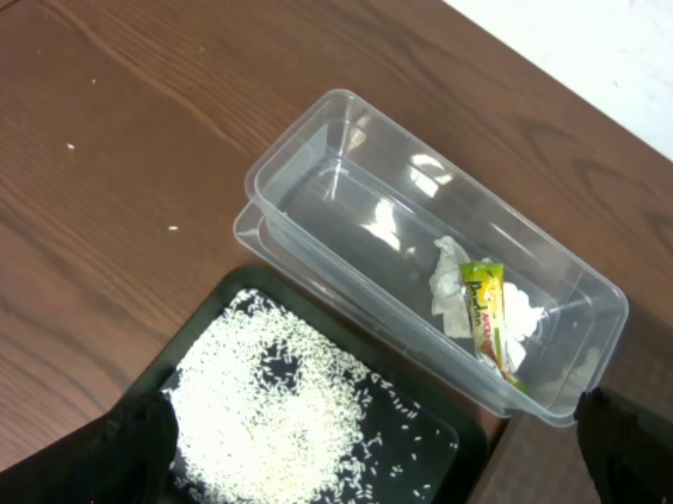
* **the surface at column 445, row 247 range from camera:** 45.9 cm.
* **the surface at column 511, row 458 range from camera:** 41.0 cm.
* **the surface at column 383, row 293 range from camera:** 34.6 cm.
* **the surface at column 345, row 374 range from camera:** 41.8 cm.
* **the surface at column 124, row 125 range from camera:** 47.8 cm.
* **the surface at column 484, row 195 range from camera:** 38.5 cm.
